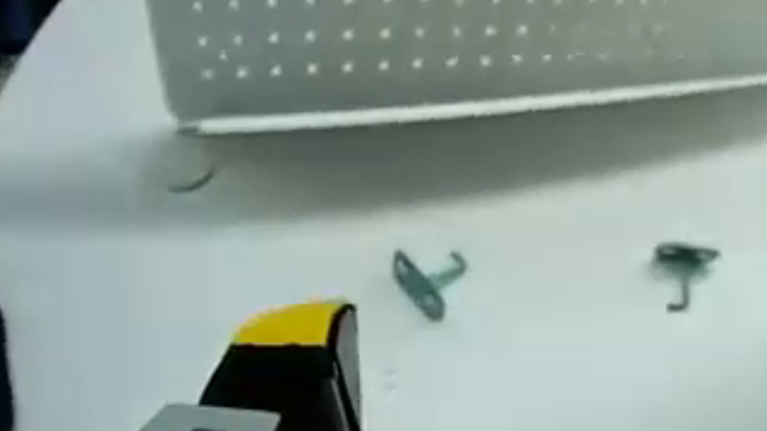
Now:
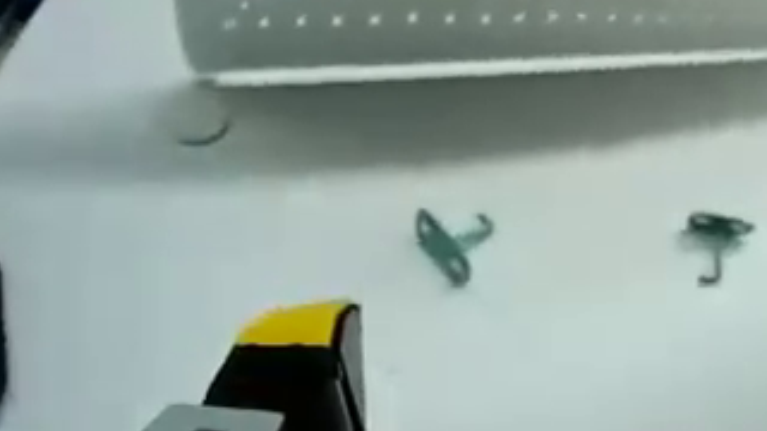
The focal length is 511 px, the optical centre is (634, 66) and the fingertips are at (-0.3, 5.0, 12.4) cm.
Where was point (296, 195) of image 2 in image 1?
[277, 238]
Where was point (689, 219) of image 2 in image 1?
[656, 249]
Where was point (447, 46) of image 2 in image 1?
[416, 91]
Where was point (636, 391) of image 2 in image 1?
[610, 415]
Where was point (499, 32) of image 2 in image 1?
[466, 75]
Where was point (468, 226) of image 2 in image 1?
[442, 265]
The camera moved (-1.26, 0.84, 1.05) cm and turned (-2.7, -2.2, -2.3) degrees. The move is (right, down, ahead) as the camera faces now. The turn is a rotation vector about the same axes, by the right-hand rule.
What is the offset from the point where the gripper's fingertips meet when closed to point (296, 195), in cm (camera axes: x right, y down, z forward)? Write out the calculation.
Match in image 1: (277, 238)
Lens distortion: too large to triangulate
Estimated depth: about 23.2 cm
Right of the camera: about -18.9 cm
Down from the camera: about 7.2 cm
From the fingertips = (right, down, depth) - fingertips = (-18.9, 7.2, 23.2) - (-0.3, 5.0, 12.4) = (-18.6, 2.2, 10.8) cm
Would the fingertips close on that exact spot? no
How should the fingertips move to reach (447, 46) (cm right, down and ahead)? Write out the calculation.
Match in image 1: (416, 91)
Lens distortion: too large to triangulate
Estimated depth: about 34.6 cm
Right of the camera: about -13.4 cm
Down from the camera: about -1.4 cm
From the fingertips = (right, down, depth) - fingertips = (-13.4, -1.4, 34.6) - (-0.3, 5.0, 12.4) = (-13.1, -6.4, 22.2) cm
Would the fingertips close on that exact spot? no
